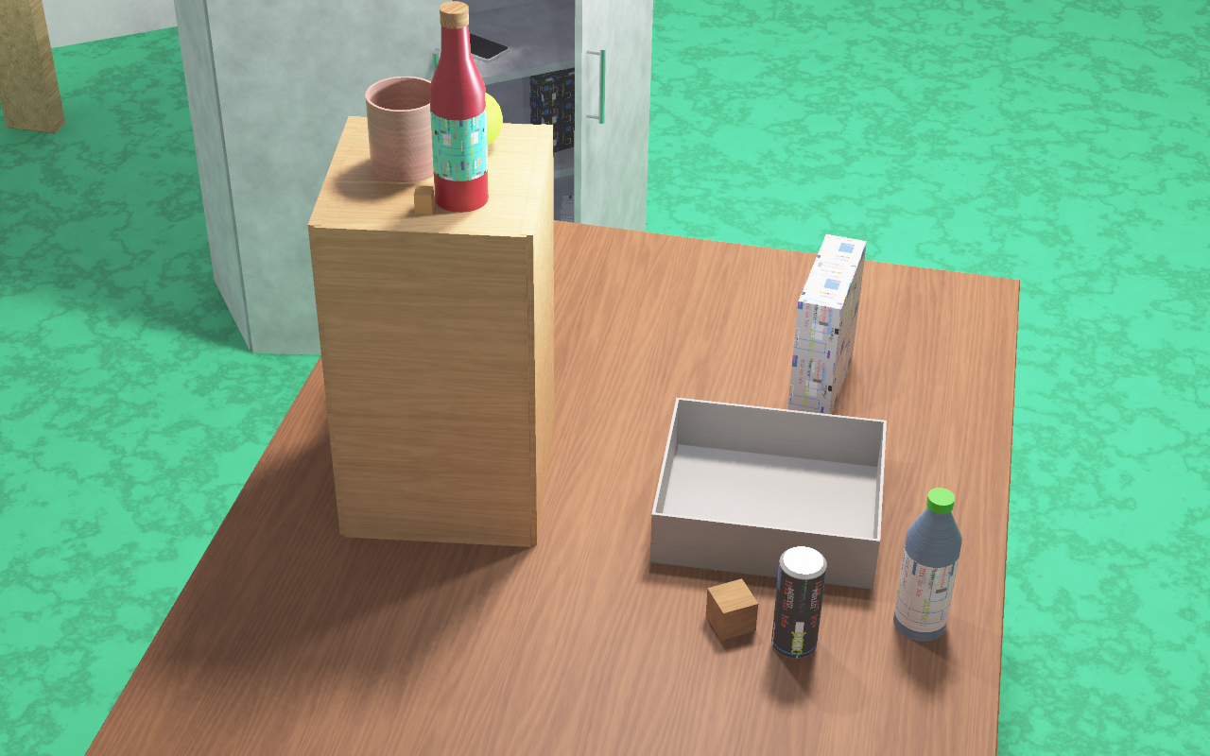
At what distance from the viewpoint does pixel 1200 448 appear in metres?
3.437

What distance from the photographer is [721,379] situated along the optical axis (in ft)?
8.028

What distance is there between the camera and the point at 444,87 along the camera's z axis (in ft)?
6.053

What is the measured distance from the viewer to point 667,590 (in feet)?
6.913

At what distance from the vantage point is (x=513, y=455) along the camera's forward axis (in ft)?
6.818

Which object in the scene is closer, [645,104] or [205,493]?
[205,493]

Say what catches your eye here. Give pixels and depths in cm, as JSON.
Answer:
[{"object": "bottle", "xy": [458, 117], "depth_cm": 185.9}, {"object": "bin", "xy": [769, 489], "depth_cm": 225.4}]

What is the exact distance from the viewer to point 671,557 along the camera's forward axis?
2.135 metres

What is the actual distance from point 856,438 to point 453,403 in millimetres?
560

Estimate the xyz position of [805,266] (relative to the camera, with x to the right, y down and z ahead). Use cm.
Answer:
(30.9, -17.1, 268.0)

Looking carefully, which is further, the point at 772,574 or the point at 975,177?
the point at 975,177

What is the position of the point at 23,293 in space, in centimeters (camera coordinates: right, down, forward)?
(-127.2, -18.5, 380.9)

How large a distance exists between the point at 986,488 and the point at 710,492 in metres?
0.361

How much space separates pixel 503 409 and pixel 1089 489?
1675mm

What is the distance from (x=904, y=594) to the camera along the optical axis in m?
2.021

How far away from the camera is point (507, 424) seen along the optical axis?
205.0 cm

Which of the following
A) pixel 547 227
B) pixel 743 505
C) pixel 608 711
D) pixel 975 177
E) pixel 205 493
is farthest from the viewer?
pixel 975 177

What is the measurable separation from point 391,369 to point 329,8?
1.354 metres
